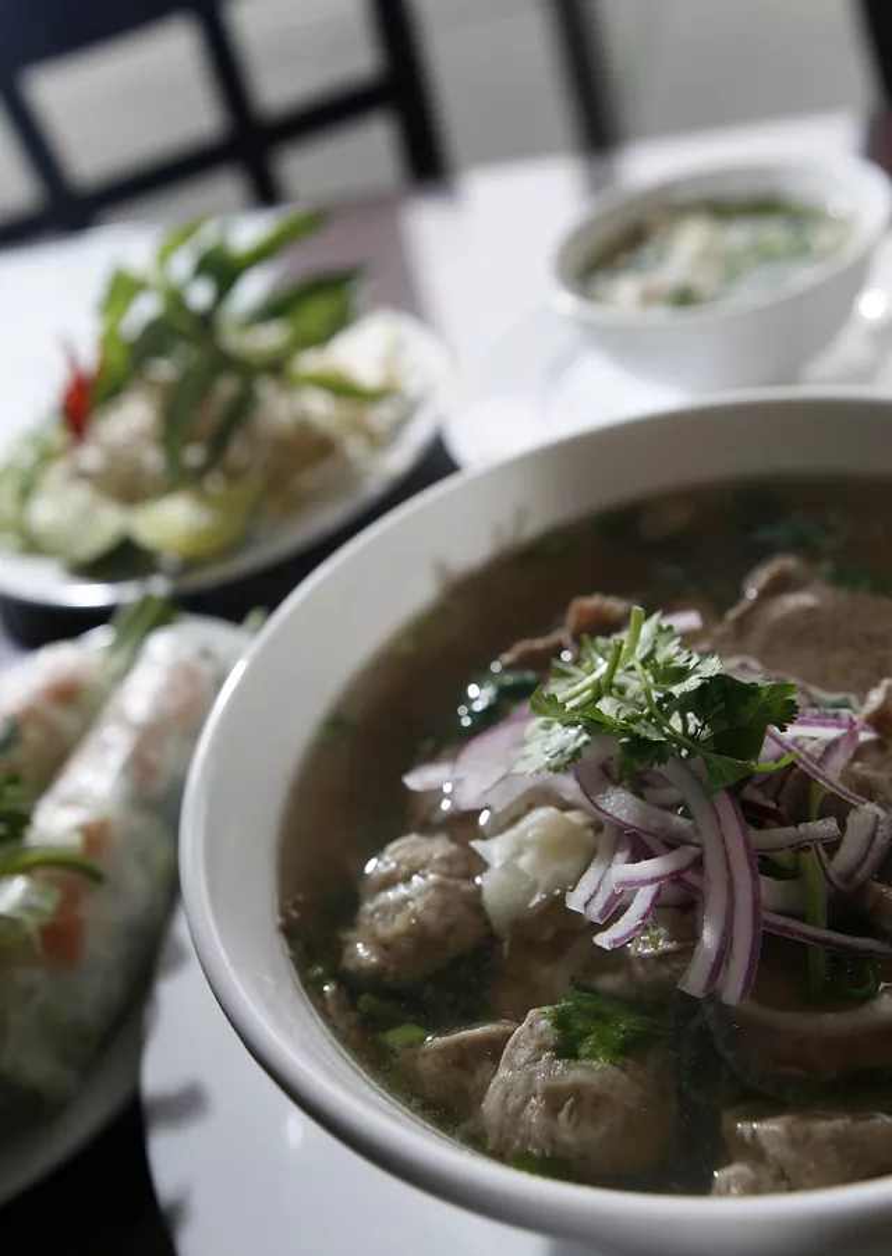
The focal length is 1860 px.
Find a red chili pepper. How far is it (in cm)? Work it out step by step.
Pixel: (77, 396)
Opposite edges: (71, 349), (77, 439)
Apparent size = √((77 - 71)² + (439 - 349)²) = 90 px
Physical size ≈ 3.6 cm
Distance from the camera = focal length · physical size / apparent size = 1860 · 3.6 / 90 = 74.4 cm
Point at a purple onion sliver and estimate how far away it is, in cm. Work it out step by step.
Pixel: (714, 884)
Opposite edges: (686, 764), (714, 987)
Apparent size = √((714 - 686)² + (987 - 764)²) = 225 px
Physical size ≈ 4.0 cm
Distance from the camera = focal length · physical size / apparent size = 1860 · 4.0 / 225 = 33.1 cm
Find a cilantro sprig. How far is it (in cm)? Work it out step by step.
Pixel: (654, 707)
Opposite edges: (531, 699), (796, 713)
Apparent size = √((796 - 531)² + (713 - 699)²) = 265 px
Physical size ≈ 4.9 cm
Distance from the camera = focal length · physical size / apparent size = 1860 · 4.9 / 265 = 34.4 cm
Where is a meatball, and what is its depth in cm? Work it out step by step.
Pixel: (581, 1106)
Opposite edges: (489, 1088), (676, 1125)
Apparent size = √((676 - 489)² + (1125 - 1088)²) = 191 px
Physical size ≈ 3.4 cm
Distance from the camera = focal length · physical size / apparent size = 1860 · 3.4 / 191 = 33.1 cm
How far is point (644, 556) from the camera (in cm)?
45.2
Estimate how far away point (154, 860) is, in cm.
48.5
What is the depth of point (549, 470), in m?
0.443
